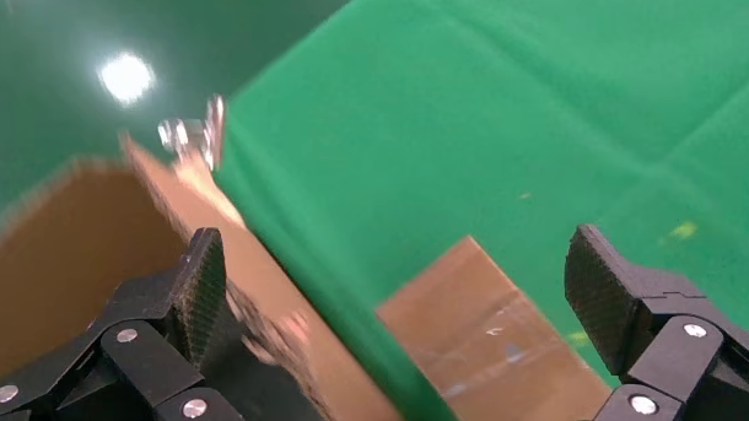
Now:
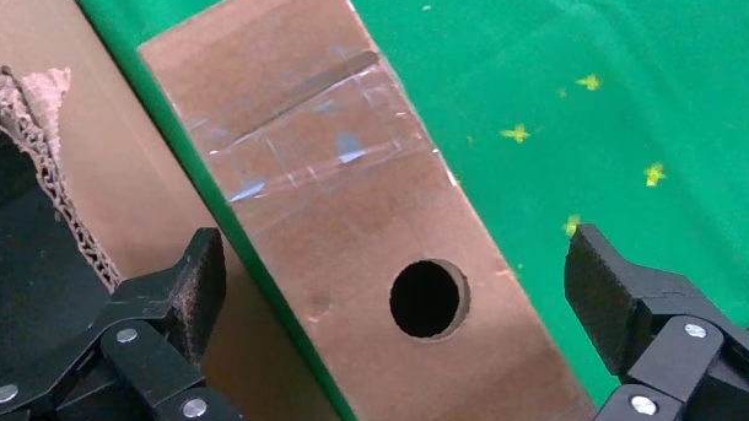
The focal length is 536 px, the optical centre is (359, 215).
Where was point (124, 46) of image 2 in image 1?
[294, 266]
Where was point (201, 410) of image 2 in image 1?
on the gripper
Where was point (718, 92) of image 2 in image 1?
out of view
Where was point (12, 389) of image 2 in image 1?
on the gripper
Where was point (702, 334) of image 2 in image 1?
on the gripper
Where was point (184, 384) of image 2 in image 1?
on the gripper
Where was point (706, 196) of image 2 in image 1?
out of view
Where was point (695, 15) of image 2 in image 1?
out of view
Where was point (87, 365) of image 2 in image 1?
on the gripper
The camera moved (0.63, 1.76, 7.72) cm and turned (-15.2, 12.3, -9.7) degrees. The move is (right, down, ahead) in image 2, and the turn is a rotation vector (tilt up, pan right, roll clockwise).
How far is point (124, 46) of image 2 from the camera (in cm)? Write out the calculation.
Same point in image 1: (294, 266)
Lens distortion: small
With the camera's turn undone = (294, 266) rotated by (15.2, -12.3, 9.7) degrees = (175, 99)
Shift in y = 99 - 46 = 53 px
Pixels from centre = 99 - 215 = -116 px
Depth = (focal length * move down - pixels from centre * move ahead) / shift = (536 * 1.76 - (-116) * 7.72) / 53 = (943.36 - (-895.52)) / 53 = 1838.88 / 53 = 34.7 cm
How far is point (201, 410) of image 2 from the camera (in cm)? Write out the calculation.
Same point in image 1: it moves with the camera, so can't triangulate
Depth ~ 8.6 cm
